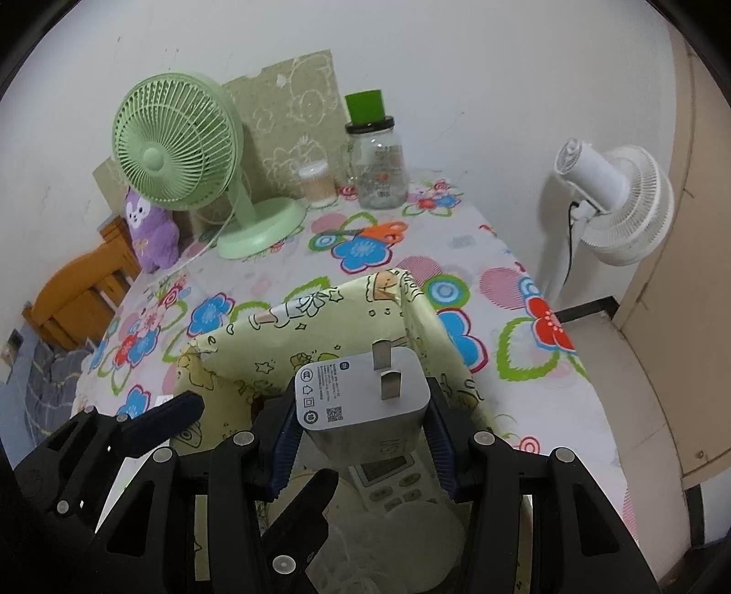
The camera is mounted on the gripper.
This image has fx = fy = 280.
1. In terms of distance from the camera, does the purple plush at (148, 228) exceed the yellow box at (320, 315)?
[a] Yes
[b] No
a
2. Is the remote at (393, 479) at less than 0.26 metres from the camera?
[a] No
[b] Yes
b
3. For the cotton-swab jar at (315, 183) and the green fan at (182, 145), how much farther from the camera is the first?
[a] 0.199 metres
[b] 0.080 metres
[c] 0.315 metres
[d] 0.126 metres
a
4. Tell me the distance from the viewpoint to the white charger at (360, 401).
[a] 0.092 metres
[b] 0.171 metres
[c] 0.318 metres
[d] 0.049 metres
a
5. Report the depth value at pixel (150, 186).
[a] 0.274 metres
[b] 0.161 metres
a
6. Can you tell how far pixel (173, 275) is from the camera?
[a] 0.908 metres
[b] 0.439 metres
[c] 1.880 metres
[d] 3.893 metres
b
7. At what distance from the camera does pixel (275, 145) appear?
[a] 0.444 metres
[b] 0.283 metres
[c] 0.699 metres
a
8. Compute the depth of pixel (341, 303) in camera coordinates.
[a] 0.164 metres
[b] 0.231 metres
a
